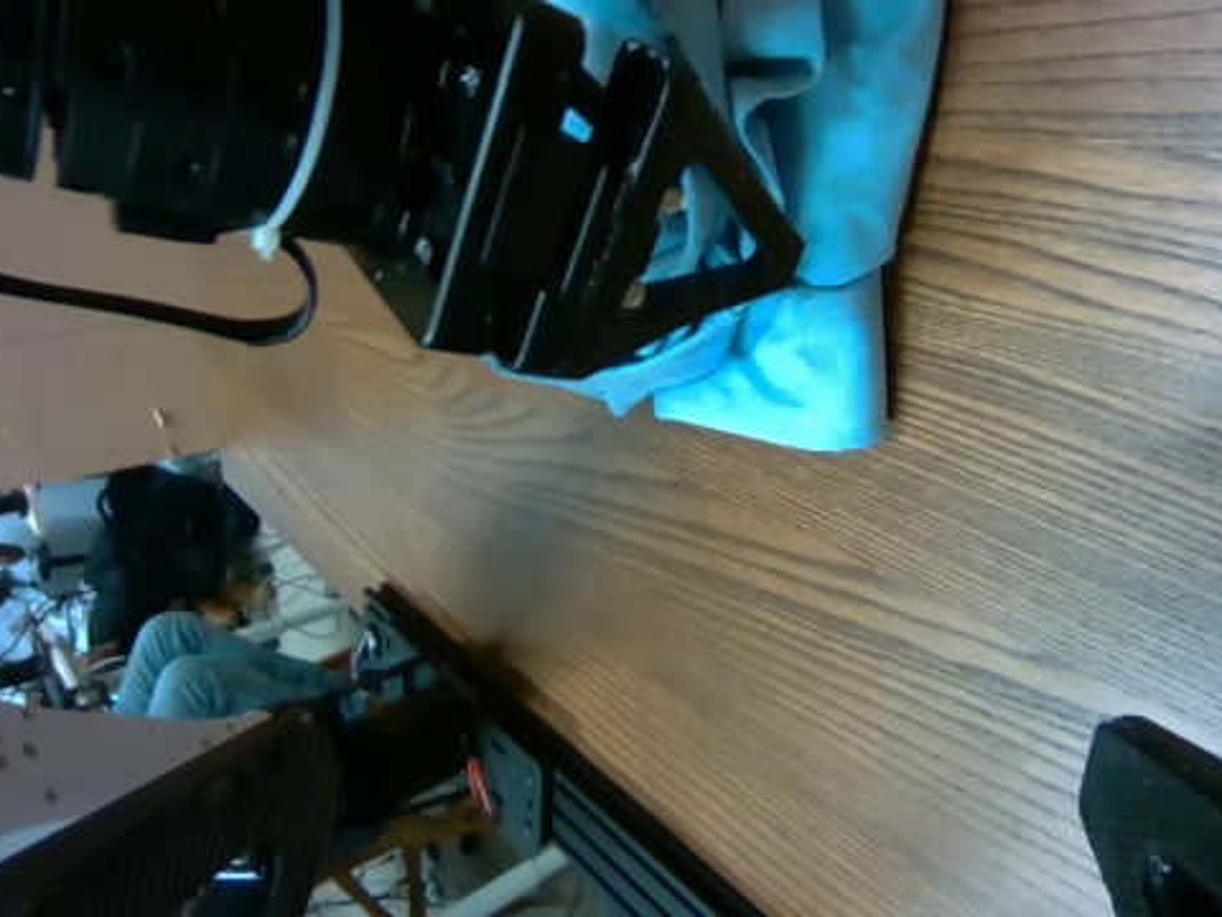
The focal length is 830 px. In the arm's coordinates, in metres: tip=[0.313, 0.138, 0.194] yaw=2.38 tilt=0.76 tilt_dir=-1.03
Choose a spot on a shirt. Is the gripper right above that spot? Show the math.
Shirt: at (793, 383)
Going straight down, the gripper lands at: (1180, 450)
Gap right in the picture ≈ -0.121 m
Gap up in the picture ≈ 0.009 m
Picture right, in the arm's axes = (cos(yaw), sin(yaw)) = (cos(2.38), sin(2.38)) = (-0.724, 0.690)
Picture up, in the arm's axes = (-sin(yaw), cos(yaw)) = (-0.690, -0.724)
Move = gap right × picture right + gap up × picture up = -0.121 × (-0.724, 0.690) + 0.009 × (-0.690, -0.724) = (0.081, -0.090) m
Target = tip + move = (0.313, 0.138) + (0.081, -0.090) = (0.394, 0.048) m
Length of the move = √(0.081² + (-0.090)²) = 0.121 m
Lined up (within 0.02 m)? 0.121 ≥ 0.02, so no
